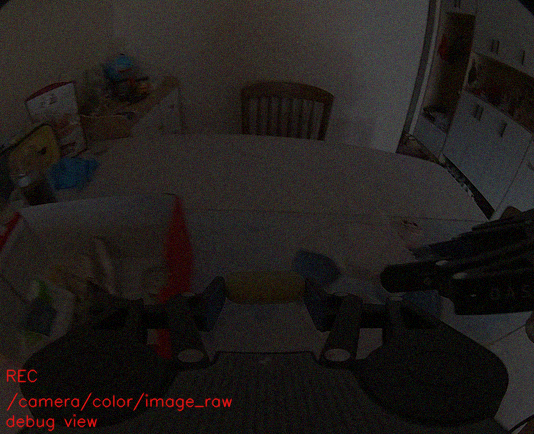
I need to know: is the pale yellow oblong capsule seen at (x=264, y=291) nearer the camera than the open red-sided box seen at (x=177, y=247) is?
Yes
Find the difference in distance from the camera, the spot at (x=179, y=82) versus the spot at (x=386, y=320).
Around 988 mm
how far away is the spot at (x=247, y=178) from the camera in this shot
Around 498 mm
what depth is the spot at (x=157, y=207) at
Around 280 mm
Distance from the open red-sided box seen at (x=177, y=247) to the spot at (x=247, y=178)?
Around 279 mm
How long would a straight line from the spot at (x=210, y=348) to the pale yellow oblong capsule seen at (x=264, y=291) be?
Around 171 mm
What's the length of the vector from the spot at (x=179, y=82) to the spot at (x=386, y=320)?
Around 1321 mm
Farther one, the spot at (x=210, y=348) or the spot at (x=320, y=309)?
The spot at (x=210, y=348)
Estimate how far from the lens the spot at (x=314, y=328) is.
Around 278 mm
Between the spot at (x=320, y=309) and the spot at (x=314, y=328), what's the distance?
Around 203 mm
